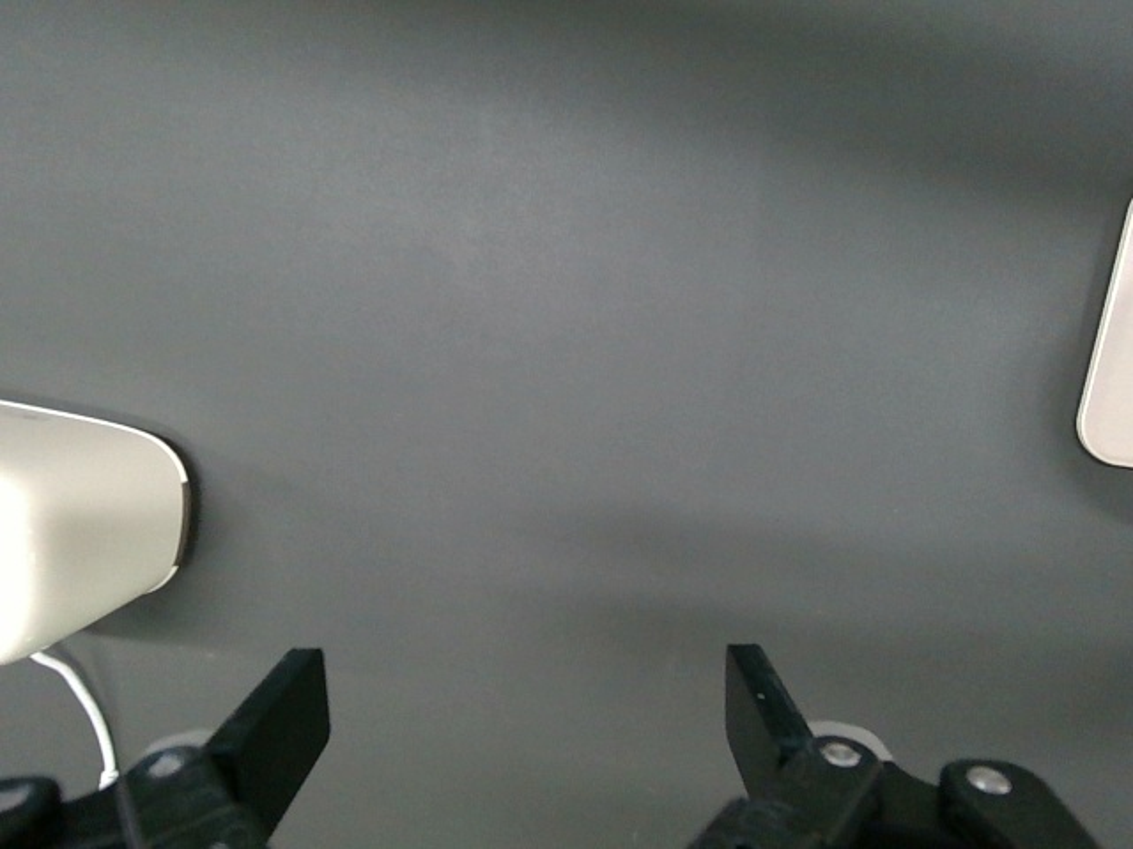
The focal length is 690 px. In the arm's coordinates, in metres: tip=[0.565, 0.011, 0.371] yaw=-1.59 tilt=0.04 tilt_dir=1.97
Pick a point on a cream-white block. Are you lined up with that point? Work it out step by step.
Cream-white block: at (73, 550)
Going straight down, the gripper lands at: (577, 460)
Error right in the image: about -0.309 m
Error up in the image: about -0.032 m
Image right, in the arm's axes = (cos(yaw), sin(yaw)) = (cos(-1.59), sin(-1.59)) = (-0.019, -1.000)
Image up, in the arm's axes = (-sin(yaw), cos(yaw)) = (1.000, -0.019)
Move = error right * image right + error up * image up = -0.309 * (-0.019, -1.000) + (-0.032) * (1.000, -0.019) = (-0.026, 0.310) m
Goal = tip + move = (0.565, 0.011) + (-0.026, 0.310) = (0.539, 0.321) m
Length of the move = sqrt((-0.026)^2 + 0.310^2) = 0.311 m
Lined up (within 0.02 m)? 0.311 >= 0.02, so no
